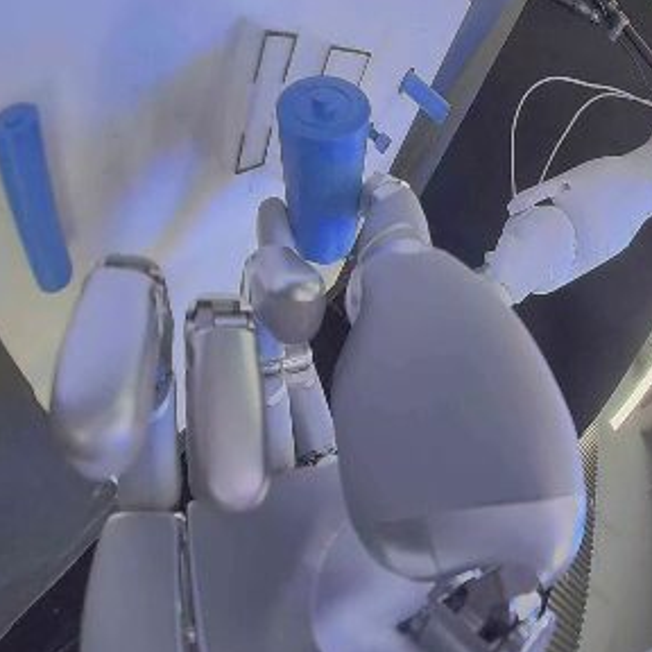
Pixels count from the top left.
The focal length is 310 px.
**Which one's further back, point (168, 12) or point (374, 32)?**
point (374, 32)

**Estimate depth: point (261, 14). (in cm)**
9.5

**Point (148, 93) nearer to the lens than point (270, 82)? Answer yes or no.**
Yes

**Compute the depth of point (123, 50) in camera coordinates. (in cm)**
6.6

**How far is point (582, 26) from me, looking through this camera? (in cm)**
36.4

